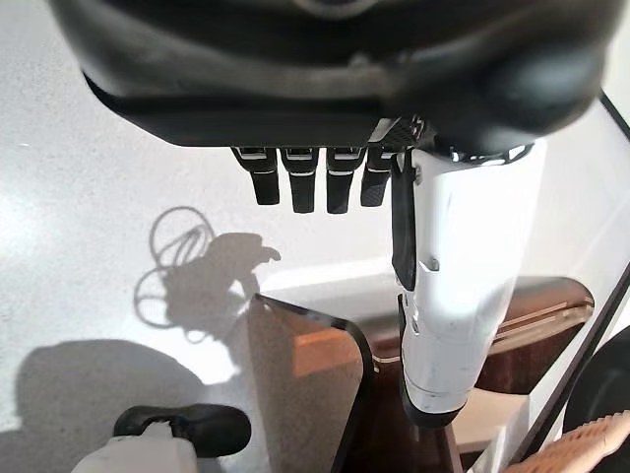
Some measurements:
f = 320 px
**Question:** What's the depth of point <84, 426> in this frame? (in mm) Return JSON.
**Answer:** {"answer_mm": 433}

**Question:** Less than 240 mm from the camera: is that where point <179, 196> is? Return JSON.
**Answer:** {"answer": false}

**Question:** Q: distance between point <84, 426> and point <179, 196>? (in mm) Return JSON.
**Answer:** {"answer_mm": 358}

